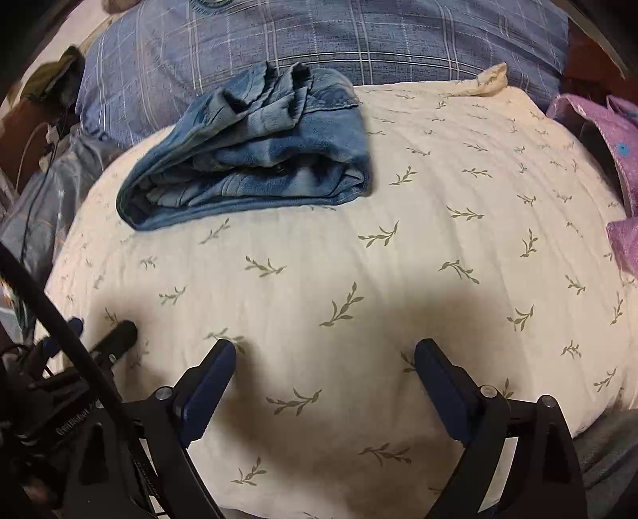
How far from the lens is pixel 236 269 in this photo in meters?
0.147

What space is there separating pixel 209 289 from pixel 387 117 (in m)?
0.254

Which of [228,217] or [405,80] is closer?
[228,217]

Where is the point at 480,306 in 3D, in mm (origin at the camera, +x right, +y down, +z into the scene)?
(86, 19, 114)

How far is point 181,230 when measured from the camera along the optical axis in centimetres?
17.5

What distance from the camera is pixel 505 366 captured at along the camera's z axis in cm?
9.6

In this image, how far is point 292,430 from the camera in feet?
0.332

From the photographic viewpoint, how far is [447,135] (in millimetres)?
205

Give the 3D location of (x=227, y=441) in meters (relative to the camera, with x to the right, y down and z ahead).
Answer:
(-0.050, 0.089, 0.100)

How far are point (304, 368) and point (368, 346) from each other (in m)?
0.034

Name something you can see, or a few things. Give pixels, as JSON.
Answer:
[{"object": "crumpled purple cloth", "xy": [598, 120]}]

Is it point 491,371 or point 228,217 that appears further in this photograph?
point 228,217

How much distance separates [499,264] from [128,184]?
272 mm

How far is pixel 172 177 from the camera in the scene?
0.532ft

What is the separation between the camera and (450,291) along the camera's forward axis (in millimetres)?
121

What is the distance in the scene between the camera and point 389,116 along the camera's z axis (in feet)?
0.777

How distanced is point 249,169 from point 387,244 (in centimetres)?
10.9

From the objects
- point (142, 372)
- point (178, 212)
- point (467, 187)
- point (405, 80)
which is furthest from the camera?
point (405, 80)
